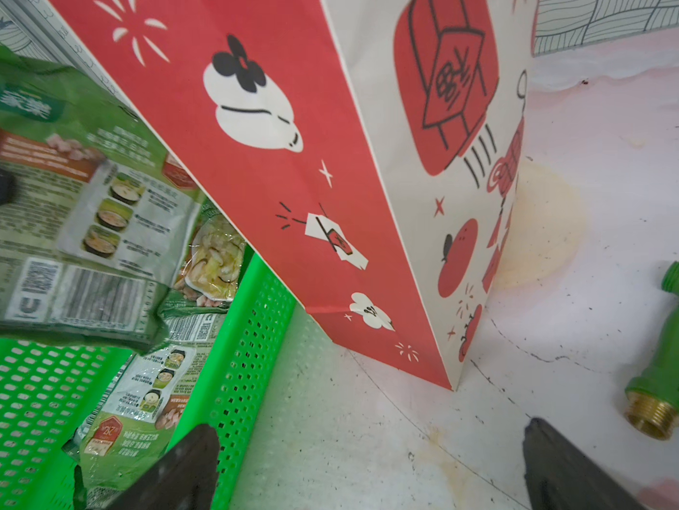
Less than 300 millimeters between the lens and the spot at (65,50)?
no
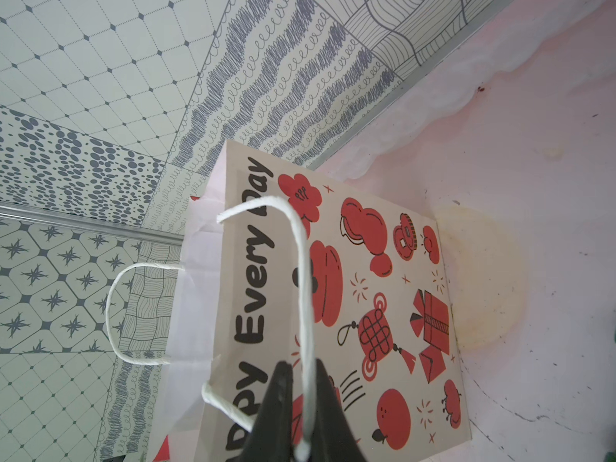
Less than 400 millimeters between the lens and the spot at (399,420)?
yes
